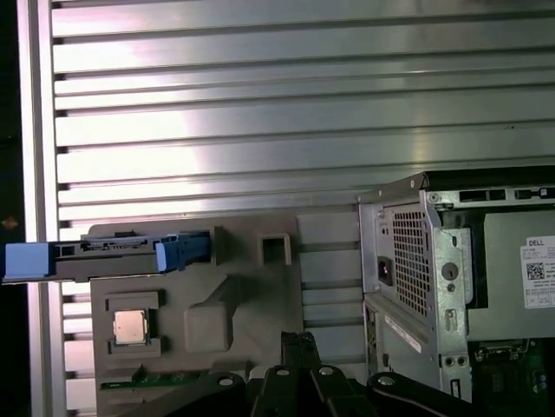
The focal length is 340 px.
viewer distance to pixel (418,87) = 0.37 m
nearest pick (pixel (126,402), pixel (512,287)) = pixel (512,287)
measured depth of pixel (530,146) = 0.36 m
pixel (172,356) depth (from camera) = 0.35 m
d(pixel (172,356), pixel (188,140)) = 0.23 m
